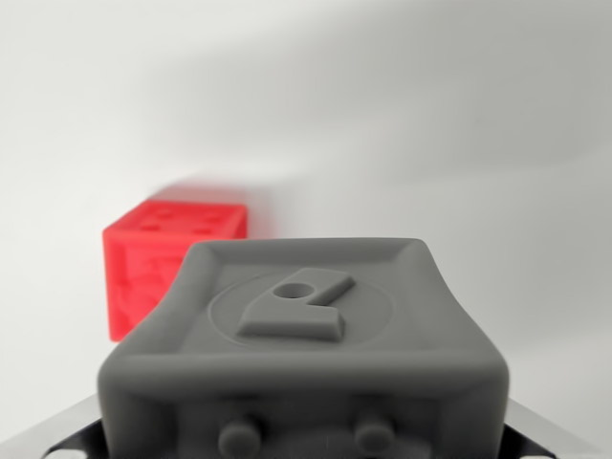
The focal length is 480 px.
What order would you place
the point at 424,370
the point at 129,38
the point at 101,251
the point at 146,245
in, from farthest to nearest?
the point at 101,251 > the point at 129,38 > the point at 146,245 > the point at 424,370

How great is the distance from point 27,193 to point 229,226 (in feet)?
0.380

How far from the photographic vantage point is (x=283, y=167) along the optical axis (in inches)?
9.89

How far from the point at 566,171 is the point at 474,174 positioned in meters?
0.046

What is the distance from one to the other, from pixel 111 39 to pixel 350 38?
0.376ft

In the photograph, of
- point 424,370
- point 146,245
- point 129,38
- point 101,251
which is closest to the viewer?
point 424,370

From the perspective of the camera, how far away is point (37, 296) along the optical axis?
27.3 centimetres

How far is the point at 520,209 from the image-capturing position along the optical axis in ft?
0.841

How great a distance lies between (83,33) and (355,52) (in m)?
0.130

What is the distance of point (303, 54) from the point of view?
235 millimetres

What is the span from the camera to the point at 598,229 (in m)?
0.259

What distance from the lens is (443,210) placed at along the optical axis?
0.842 ft

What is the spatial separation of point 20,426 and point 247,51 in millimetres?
262

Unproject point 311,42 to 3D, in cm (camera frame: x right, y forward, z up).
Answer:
(-0.1, 23.4, 9.1)

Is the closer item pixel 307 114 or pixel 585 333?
pixel 307 114

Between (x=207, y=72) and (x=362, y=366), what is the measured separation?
204 mm

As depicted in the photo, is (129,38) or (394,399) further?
(129,38)

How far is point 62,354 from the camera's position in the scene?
28.4 cm

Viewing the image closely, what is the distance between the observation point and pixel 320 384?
0.224ft

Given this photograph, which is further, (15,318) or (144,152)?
(15,318)

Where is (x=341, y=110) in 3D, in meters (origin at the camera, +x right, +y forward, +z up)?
(0.014, 0.243, 0.060)

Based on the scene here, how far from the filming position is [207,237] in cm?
21.2

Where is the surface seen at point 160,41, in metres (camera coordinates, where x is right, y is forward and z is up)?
(-0.074, 0.234, 0.091)
